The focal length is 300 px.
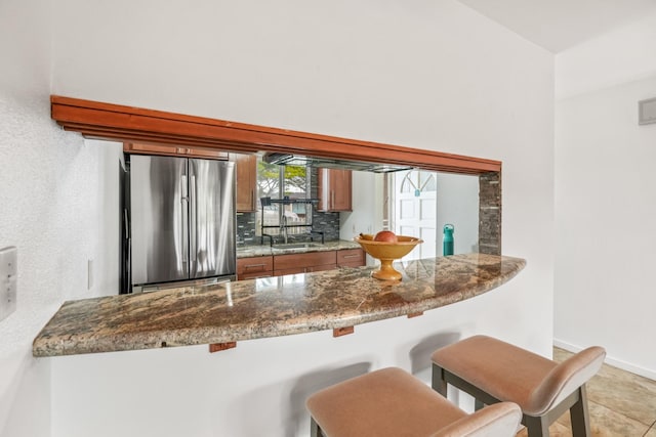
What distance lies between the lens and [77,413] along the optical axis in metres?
0.87

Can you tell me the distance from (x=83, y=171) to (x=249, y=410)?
1052 mm

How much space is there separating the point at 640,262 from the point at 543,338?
4.17 ft

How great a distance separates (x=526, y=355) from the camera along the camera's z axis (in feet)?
4.25

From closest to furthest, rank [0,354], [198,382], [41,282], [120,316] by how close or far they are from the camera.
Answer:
[0,354]
[41,282]
[120,316]
[198,382]

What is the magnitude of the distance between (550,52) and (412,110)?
1493 mm

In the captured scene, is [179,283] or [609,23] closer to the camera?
[609,23]

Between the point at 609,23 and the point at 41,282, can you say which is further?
the point at 609,23

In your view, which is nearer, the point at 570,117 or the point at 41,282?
the point at 41,282

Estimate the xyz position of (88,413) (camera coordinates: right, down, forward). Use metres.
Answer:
(-0.71, 0.58, 0.88)

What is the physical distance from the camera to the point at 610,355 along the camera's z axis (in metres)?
2.71

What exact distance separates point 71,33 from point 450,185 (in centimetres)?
231

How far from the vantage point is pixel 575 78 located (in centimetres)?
252

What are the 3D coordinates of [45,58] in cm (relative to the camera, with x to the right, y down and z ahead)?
(-70, -40, 73)

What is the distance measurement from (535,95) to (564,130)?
139cm

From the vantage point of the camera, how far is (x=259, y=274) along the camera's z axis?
10.9 ft

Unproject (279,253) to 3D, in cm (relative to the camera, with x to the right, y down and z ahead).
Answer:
(-56, 40, 343)

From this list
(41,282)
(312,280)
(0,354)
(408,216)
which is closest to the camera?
(0,354)

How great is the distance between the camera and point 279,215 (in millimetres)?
4156

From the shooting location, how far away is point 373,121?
4.28 ft

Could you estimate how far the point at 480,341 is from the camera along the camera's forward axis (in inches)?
55.7

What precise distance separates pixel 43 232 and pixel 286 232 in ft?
11.4

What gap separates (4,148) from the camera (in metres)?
0.51
